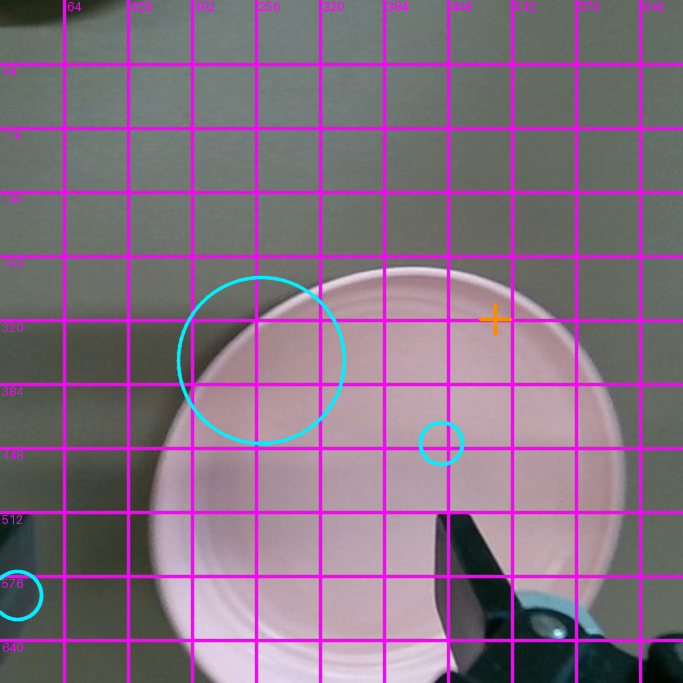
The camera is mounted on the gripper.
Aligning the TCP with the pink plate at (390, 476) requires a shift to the right.
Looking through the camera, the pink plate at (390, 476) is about 29.5 cm away.
